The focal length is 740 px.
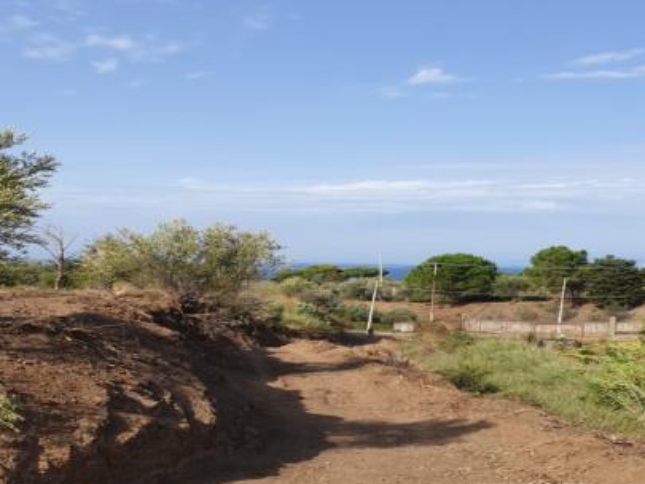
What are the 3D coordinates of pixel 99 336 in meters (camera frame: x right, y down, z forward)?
(-2.82, 1.20, 9.26)

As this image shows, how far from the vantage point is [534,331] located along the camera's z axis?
26.1 metres

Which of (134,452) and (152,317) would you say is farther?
(152,317)

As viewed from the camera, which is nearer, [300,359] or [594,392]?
[594,392]

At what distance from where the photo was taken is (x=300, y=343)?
64.6ft

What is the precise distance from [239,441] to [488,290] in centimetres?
3691

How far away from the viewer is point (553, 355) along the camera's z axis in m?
17.2

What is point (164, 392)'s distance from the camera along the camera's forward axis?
324 inches

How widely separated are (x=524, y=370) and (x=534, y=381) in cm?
108

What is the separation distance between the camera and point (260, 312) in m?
19.4

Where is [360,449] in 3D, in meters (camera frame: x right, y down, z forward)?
(0.48, 2.62, 9.18)

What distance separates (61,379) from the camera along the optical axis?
7.16m

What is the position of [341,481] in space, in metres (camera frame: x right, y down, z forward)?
(0.20, 2.47, 7.50)

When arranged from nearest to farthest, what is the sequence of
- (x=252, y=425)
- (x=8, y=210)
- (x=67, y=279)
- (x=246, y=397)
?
1. (x=8, y=210)
2. (x=252, y=425)
3. (x=246, y=397)
4. (x=67, y=279)

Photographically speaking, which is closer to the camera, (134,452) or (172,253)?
(134,452)

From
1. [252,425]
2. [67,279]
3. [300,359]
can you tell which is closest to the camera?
[252,425]

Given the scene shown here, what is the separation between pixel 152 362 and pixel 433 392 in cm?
562

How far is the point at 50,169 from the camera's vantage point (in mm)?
7192

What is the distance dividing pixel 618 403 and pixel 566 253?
37713 millimetres

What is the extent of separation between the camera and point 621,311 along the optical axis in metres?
37.9

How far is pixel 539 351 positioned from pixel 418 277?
27.6 metres

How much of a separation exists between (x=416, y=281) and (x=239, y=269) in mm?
28444

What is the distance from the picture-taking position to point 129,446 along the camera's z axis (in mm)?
6654
